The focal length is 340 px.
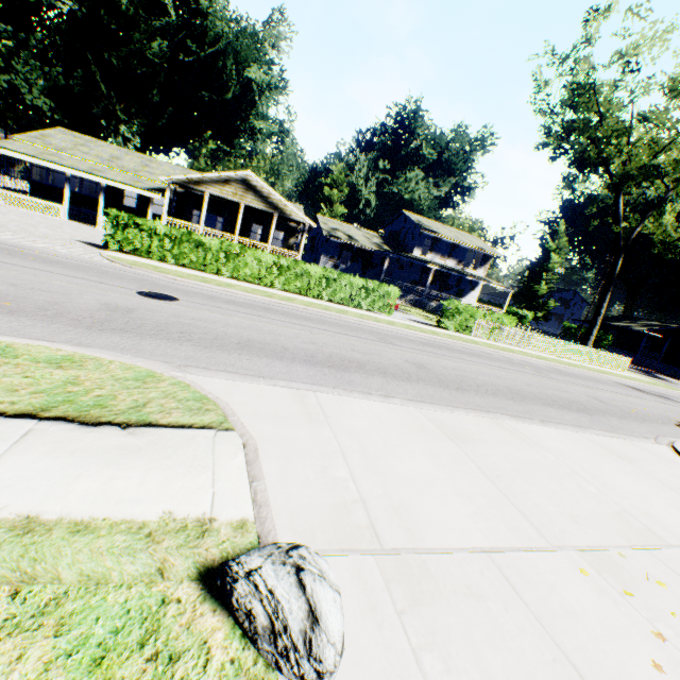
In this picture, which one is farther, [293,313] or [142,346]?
[293,313]

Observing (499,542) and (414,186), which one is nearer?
(499,542)

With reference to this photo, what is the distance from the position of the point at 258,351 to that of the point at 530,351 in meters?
21.3

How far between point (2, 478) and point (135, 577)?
1371 mm

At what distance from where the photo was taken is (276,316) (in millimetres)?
11766

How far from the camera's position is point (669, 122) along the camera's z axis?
2083 centimetres

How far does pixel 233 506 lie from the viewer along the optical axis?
9.78 feet

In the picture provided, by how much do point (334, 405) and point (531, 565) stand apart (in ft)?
10.8

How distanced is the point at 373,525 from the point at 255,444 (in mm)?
1561

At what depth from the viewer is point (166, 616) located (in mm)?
2105

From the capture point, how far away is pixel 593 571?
11.7 feet

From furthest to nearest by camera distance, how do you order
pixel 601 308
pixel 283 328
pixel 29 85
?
1. pixel 29 85
2. pixel 601 308
3. pixel 283 328

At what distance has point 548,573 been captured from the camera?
11.0 ft

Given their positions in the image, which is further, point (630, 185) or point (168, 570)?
point (630, 185)

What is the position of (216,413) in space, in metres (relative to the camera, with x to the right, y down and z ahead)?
(-1.58, 0.94, 4.34)

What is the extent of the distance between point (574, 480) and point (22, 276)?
1218 cm

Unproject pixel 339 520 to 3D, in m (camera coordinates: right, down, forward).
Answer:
(-0.01, 1.73, 3.27)

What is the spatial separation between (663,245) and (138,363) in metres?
34.3

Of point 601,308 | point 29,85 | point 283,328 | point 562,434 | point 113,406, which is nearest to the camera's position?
point 113,406

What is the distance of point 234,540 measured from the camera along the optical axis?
8.73 ft

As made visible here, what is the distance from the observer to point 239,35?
44.1 m

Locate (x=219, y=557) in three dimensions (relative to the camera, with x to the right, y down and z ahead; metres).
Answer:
(-0.89, 1.61, 2.52)

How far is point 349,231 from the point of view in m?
37.8
